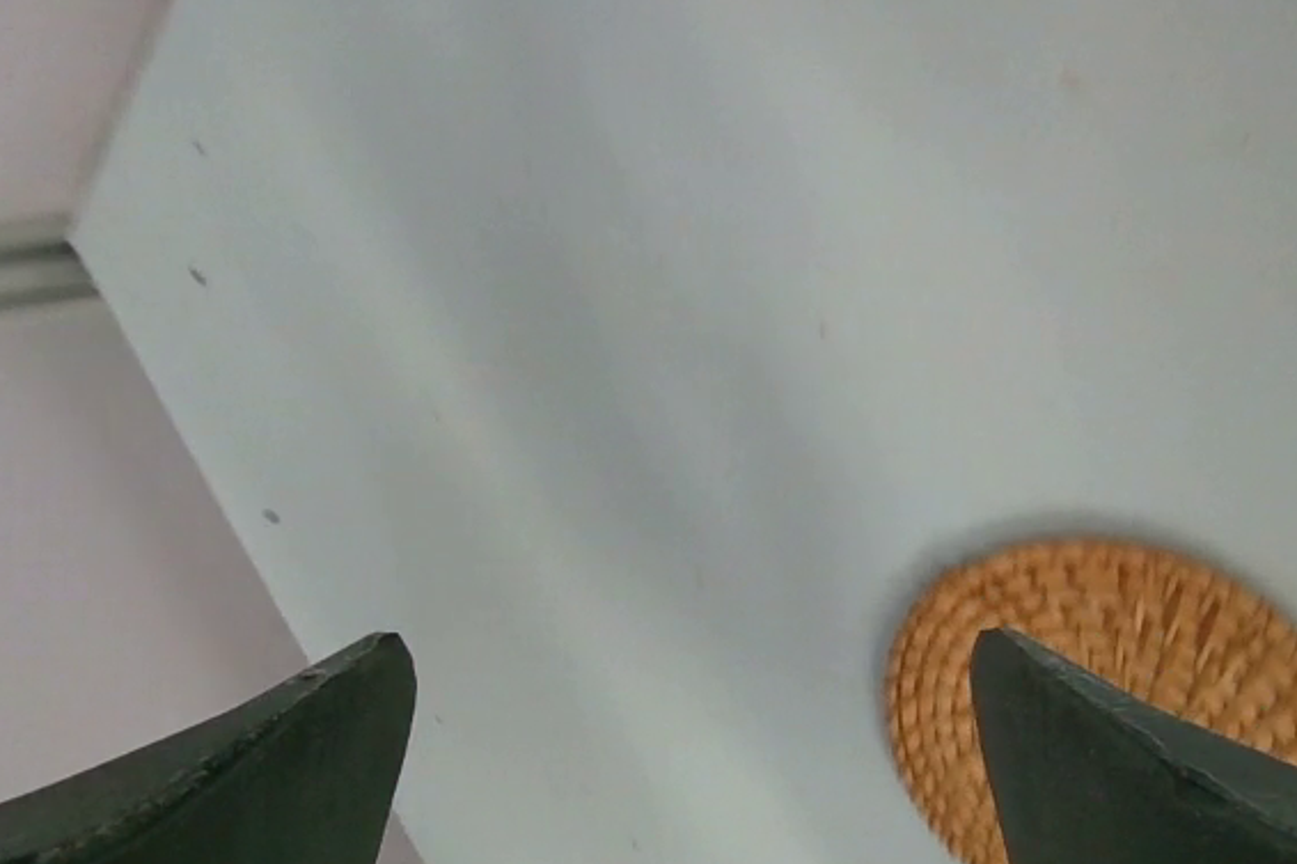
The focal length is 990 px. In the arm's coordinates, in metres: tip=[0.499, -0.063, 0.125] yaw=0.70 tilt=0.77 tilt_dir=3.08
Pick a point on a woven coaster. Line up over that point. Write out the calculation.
Woven coaster: pixel (1133, 608)
Where the gripper would land: (955, 471)
Offset right in the image ≈ 0.043 m
Offset up in the image ≈ -0.023 m
Image right, in the arm's axes = (cos(yaw), sin(yaw)) = (cos(0.70), sin(0.70)) = (0.765, 0.644)
Image up, in the arm's axes = (-sin(yaw), cos(yaw)) = (-0.644, 0.765)
Move = offset right * image right + offset up * image up = 0.043 * (0.765, 0.644) + (-0.023) * (-0.644, 0.765) = (0.048, 0.010) m
Goal = tip + move = (0.499, -0.063) + (0.048, 0.010) = (0.547, -0.053) m
Length of the move = sqrt(0.048^2 + 0.010^2) = 0.049 m
Lined up already (within 0.02 m)? 0.049 >= 0.02, so no
